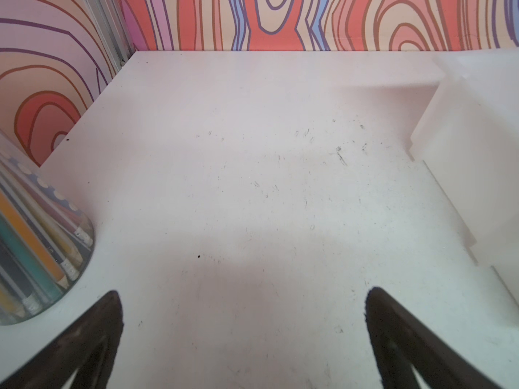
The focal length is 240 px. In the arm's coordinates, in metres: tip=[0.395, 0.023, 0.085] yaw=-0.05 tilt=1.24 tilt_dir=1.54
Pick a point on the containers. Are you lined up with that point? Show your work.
Containers: pixel (511, 179)
Spot straight below the gripper: (244, 349)
Error right in the picture: about 0.157 m
Error up in the picture: about 0.062 m
Picture right, in the arm's axes = (cos(yaw), sin(yaw)) = (cos(-0.05), sin(-0.05)) = (0.999, -0.050)
Picture up, in the arm's axes = (-sin(yaw), cos(yaw)) = (0.050, 0.999)
Move = error right * picture right + error up * picture up = 0.157 * (0.999, -0.050) + 0.062 * (0.050, 0.999) = (0.160, 0.054) m
Target = tip + move = (0.395, 0.023) + (0.160, 0.054) = (0.555, 0.077) m
Length of the move = sqrt(0.160^2 + 0.054^2) = 0.169 m
Lined up (within 0.02 m)? 0.169 >= 0.02, so no
